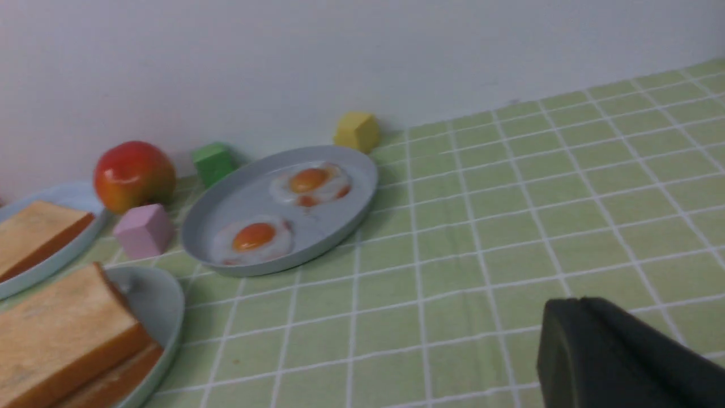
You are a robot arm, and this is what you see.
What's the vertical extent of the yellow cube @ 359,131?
3.4 centimeters.
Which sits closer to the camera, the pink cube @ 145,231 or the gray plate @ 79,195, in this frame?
The pink cube.
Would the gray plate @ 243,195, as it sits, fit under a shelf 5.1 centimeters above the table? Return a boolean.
True
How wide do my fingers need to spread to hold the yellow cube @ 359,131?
4.9 centimeters.
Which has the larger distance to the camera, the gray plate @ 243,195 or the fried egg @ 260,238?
The gray plate.
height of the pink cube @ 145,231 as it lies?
3.4 centimeters.
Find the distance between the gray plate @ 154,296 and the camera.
42.4 centimeters.
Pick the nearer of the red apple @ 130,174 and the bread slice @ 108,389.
The bread slice.
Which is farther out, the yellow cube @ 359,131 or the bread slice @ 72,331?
The yellow cube.
